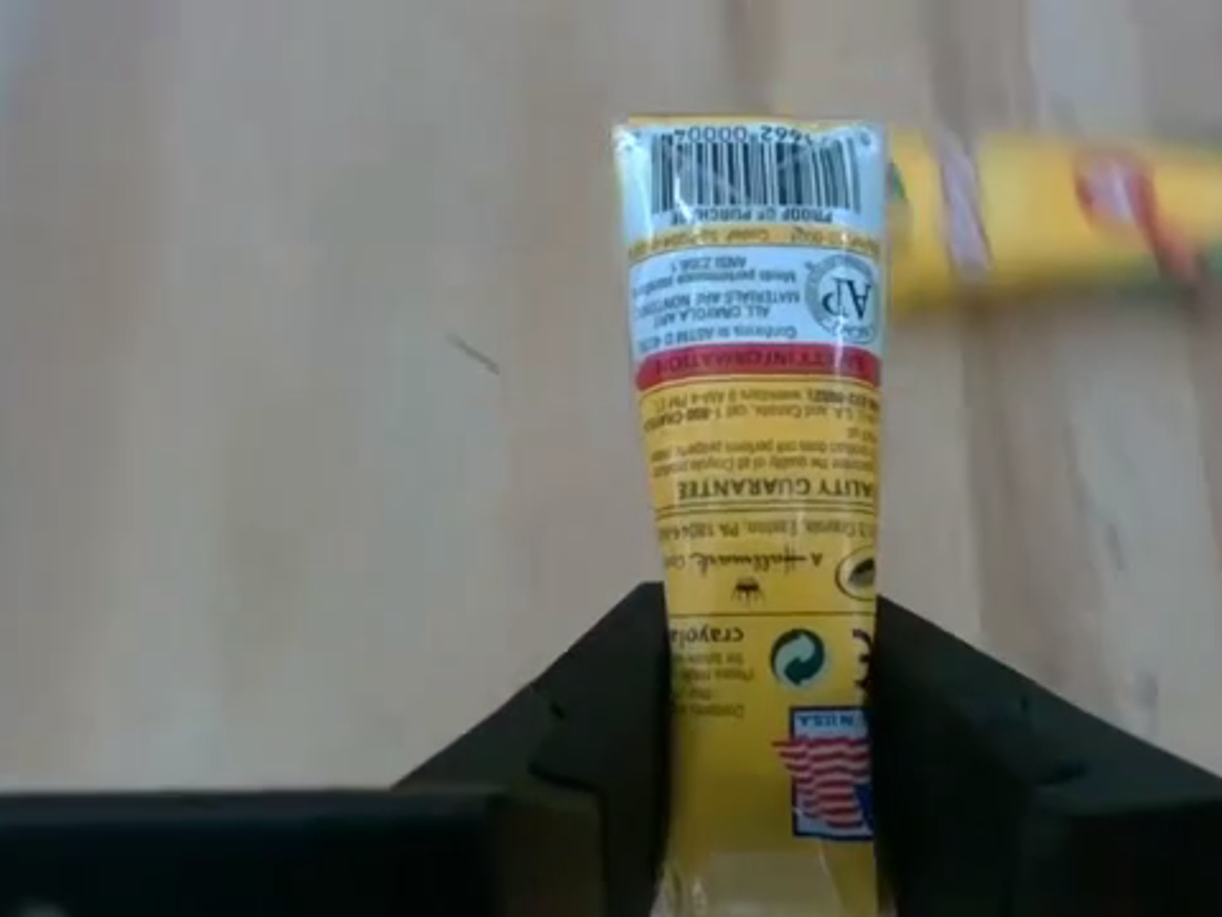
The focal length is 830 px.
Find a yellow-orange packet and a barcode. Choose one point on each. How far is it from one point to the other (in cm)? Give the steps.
Yellow-orange packet: pixel (752, 383), depth ≈ 8.2 cm
Barcode: pixel (754, 174), depth ≈ 8.4 cm
Difference in the image plane ≈ 2.2 cm
Depth difference = 8.4 - 8.2 = 0.2 cm
Straight-line distance = √(difference in the image plane² + depth difference²) = √(2.2² + 0.2²) = 2.2 cm
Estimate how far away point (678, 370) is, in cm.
8.5
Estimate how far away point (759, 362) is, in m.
0.082
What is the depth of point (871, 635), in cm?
8.5
